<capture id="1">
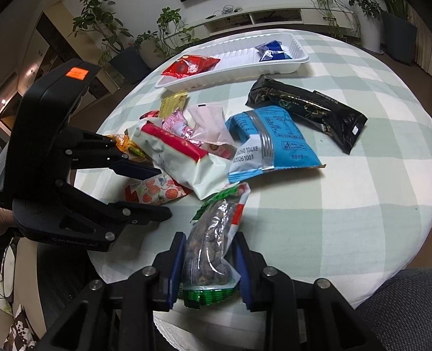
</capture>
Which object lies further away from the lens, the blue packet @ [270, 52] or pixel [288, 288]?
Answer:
the blue packet @ [270, 52]
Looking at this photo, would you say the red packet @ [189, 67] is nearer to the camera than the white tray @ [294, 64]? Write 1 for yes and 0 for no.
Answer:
0
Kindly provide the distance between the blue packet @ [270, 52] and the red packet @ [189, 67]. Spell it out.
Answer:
fifteen centimetres
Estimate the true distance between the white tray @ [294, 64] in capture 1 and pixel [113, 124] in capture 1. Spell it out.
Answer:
thirty-seven centimetres
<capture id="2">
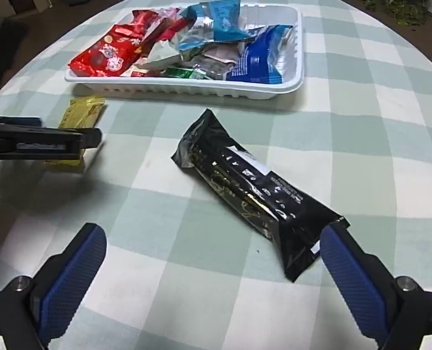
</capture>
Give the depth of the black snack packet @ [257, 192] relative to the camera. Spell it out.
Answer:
eighteen centimetres
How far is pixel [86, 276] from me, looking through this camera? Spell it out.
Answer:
nine centimetres
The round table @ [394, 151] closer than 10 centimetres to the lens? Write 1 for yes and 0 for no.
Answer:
0
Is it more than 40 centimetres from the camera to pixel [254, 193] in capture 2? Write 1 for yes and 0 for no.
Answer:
0
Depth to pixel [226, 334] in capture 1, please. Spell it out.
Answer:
nine centimetres
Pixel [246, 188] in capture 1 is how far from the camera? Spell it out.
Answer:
eleven centimetres
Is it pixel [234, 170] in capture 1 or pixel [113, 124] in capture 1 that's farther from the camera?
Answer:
pixel [113, 124] in capture 1
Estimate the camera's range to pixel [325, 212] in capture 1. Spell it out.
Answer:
twelve centimetres
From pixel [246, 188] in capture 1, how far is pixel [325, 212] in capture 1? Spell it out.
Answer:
seven centimetres
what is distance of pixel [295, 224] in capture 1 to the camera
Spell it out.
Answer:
thirteen centimetres
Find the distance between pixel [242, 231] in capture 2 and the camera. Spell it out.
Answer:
twenty centimetres
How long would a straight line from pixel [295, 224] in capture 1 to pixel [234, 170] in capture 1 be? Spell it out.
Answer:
six centimetres
